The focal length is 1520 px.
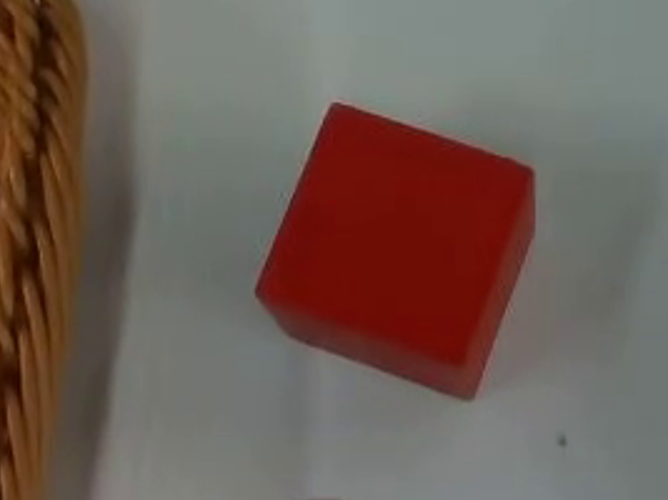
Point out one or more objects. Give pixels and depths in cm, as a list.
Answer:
- red cube (399, 246): 33.4 cm

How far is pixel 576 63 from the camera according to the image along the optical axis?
0.39 metres

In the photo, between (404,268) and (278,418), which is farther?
(278,418)

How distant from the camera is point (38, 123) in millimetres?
340

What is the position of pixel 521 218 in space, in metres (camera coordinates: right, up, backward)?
(0.042, 0.007, -0.337)

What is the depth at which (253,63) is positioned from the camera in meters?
0.40

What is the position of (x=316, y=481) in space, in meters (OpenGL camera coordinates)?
(-0.004, -0.056, -0.371)

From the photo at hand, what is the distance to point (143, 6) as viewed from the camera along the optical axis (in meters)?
0.41

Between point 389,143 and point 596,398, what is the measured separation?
0.08 metres

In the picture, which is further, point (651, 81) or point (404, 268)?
point (651, 81)

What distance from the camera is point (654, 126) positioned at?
1.266 ft

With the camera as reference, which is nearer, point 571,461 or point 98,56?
point 571,461

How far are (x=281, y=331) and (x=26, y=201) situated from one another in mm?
78

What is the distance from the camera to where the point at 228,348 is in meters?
0.38

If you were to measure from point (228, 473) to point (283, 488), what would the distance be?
0.01m

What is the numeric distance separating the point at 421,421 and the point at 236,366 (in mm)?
48

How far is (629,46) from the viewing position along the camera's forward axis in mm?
393

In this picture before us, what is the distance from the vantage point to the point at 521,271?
0.38 m
